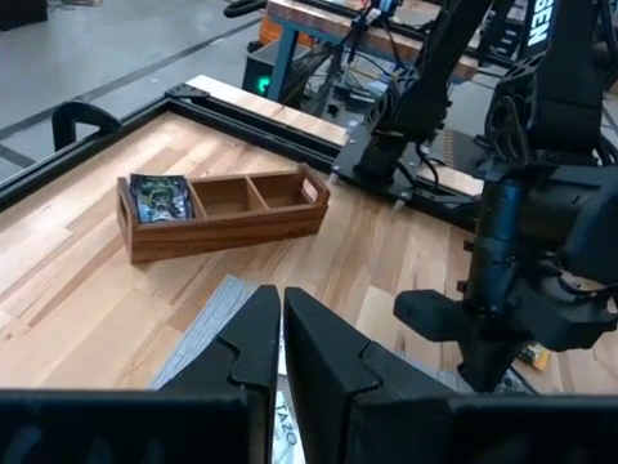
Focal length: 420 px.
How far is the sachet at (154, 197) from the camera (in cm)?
48.0
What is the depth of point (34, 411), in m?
0.034
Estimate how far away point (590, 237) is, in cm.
27.1
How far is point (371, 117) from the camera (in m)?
0.620
